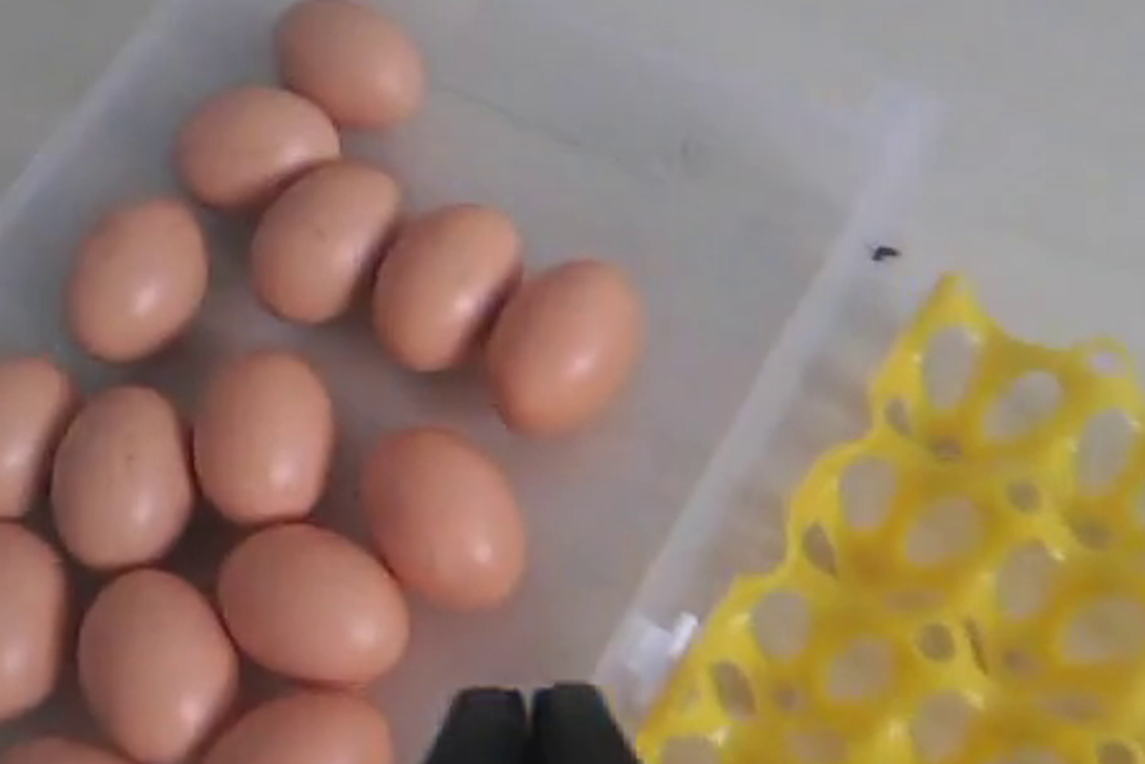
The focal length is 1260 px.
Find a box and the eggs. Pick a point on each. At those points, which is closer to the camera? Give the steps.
Box: at (770, 415), depth ≈ 40.4 cm
Eggs: at (443, 519), depth ≈ 34.8 cm
Comparison: 34.8 < 40.4
Closer to the camera: eggs
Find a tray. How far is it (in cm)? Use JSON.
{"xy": [1077, 714], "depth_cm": 32.7}
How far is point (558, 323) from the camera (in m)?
0.368
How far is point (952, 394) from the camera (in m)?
0.385
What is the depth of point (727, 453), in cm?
40.0
